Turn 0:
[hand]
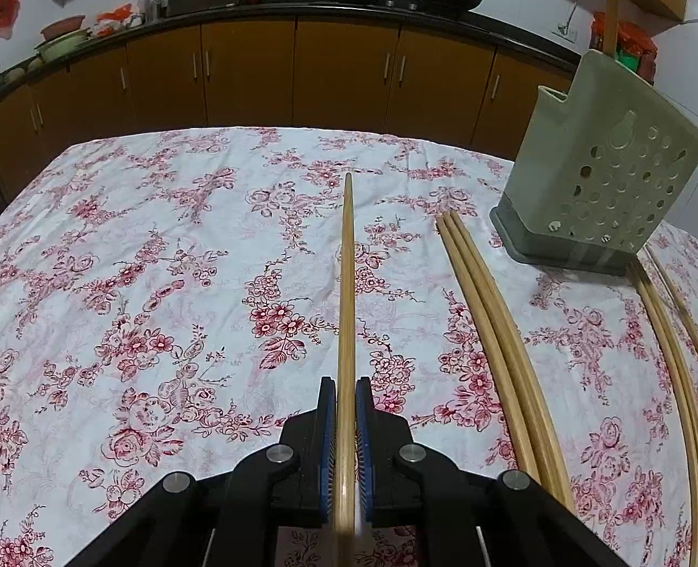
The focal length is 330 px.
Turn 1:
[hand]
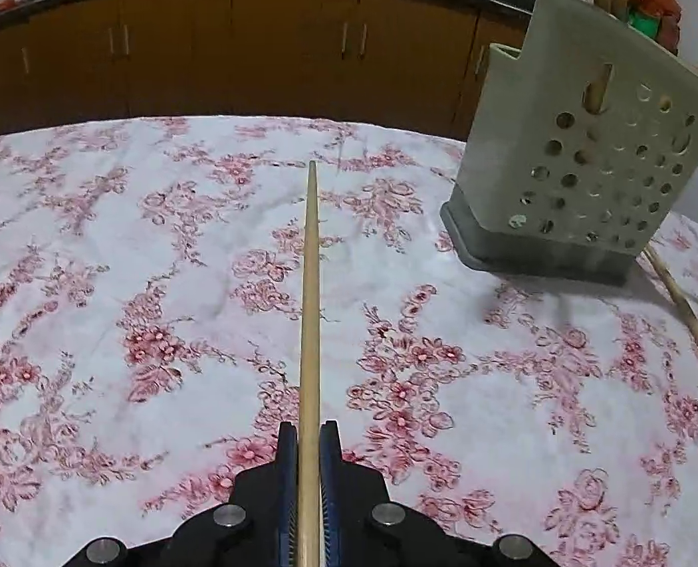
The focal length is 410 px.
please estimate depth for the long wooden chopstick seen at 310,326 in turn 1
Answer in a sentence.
The long wooden chopstick seen at 310,326 in turn 1 sits 0.150 m from the camera.
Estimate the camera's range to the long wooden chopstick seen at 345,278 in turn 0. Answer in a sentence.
The distance from the camera to the long wooden chopstick seen at 345,278 in turn 0 is 0.169 m.
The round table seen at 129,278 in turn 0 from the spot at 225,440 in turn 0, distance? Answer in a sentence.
The 3D distance between the round table seen at 129,278 in turn 0 and the spot at 225,440 in turn 0 comes to 0.110 m.
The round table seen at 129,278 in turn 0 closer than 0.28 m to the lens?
yes
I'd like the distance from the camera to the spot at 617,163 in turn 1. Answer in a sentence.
The estimated depth of the spot at 617,163 in turn 1 from the camera is 0.167 m.
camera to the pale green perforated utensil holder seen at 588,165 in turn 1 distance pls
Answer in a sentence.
The distance from the camera to the pale green perforated utensil holder seen at 588,165 in turn 1 comes out to 0.169 m.
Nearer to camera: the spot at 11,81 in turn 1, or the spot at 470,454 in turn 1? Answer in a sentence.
The nearer to the camera, of the spot at 11,81 in turn 1 and the spot at 470,454 in turn 1, is the spot at 470,454 in turn 1.
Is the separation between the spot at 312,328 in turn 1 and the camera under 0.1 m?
no
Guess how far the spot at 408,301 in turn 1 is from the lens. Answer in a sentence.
The camera sees the spot at 408,301 in turn 1 at a depth of 0.183 m.
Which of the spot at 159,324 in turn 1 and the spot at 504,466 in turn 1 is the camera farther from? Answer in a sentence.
Between the spot at 159,324 in turn 1 and the spot at 504,466 in turn 1, the one lying at greater depth is the spot at 159,324 in turn 1.
